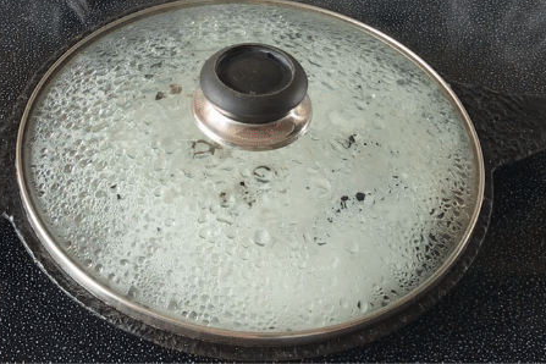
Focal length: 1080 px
- The black lid knob at (253, 82) and the pan handle at (513, 122): which of them is farther from the lens?
- The pan handle
- What's the z-distance of the glass lid at (244, 199) from the camera (cm)?
- 57.5 cm
- Please determine how far apart the metal rim of lid at (236, 334) and the glass lid at (244, 199) are. Answer in cm.
- 7.1 cm
- the depth at the metal rim of lid at (236, 334) (cm)?
- 55.1 cm
- For this image, determine the depth of the spot at pixel (163, 208). Answer in cm.
- 57.4 cm
- Find the depth of the spot at pixel (188, 241). Answer in cm.
- 56.7 cm
- is the spot at pixel (513, 238) further away than 30 cm from cam
- Yes
- Could you estimate how far the spot at pixel (296, 150) is from the camera (cm)?
- 59.1 cm
